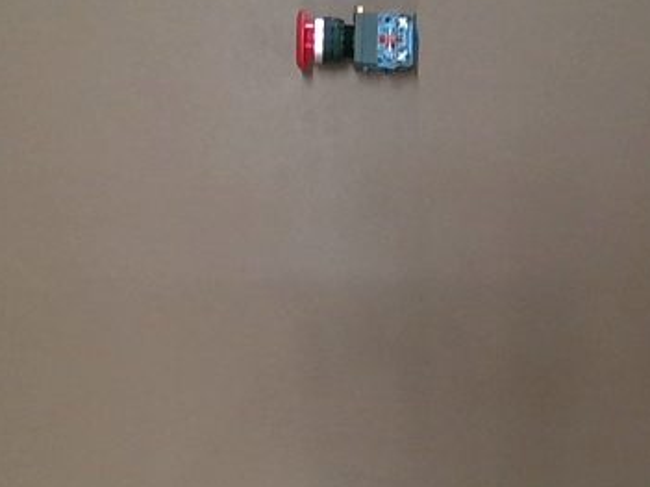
What depth does the camera see the red-capped button @ (358,41) at in mm?
~468mm
Estimate the distance between the camera and the spot at (480,463). Give it in mm.
~516mm
Distance, the red-capped button @ (358,41) to the spot at (512,332) in mm?
~226mm
Checking: how far is the spot at (512,332) from my camera right now in mm?
~506mm
What's the z-distance of the spot at (128,423) from the camera in mm?
~533mm
Find the distance between the spot at (352,299) and the camera. Give it in mm.
~512mm
From the camera, how far is the spot at (176,343) in mm?
~524mm
